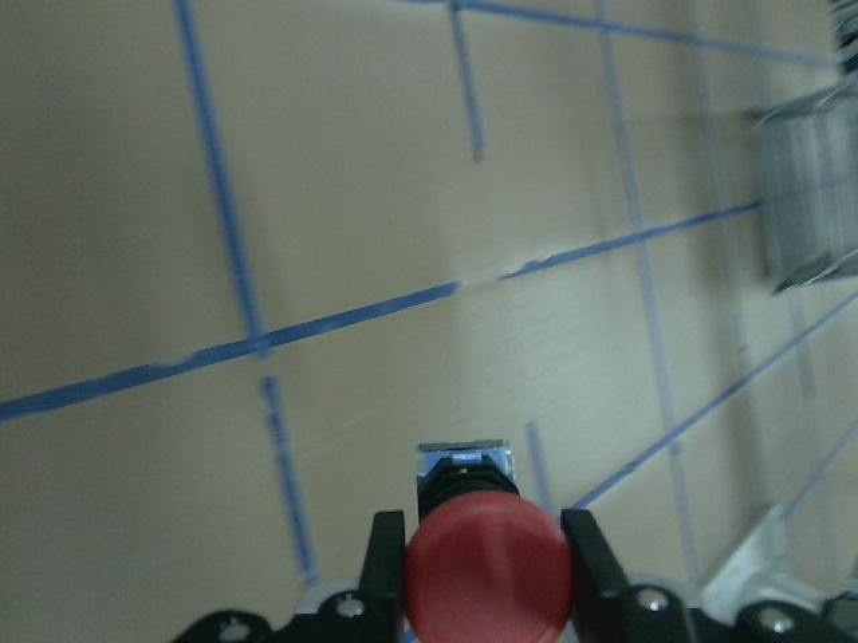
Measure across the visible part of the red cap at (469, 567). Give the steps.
Real size: about 3.6 cm
Edges: (405, 567), (571, 567)
Size in the image = 571 - 405 = 166 px
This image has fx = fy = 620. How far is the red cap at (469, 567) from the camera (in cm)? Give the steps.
Distance from the camera = focal length * real size / size in the image = 620 * 3.6 / 166 = 13.4 cm
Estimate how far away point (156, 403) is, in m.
0.368
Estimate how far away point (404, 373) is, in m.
0.520
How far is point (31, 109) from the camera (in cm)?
33.1
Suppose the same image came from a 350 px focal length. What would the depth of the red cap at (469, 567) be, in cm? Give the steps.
Distance from the camera = focal length * real size / size in the image = 350 * 3.6 / 166 = 7.6 cm
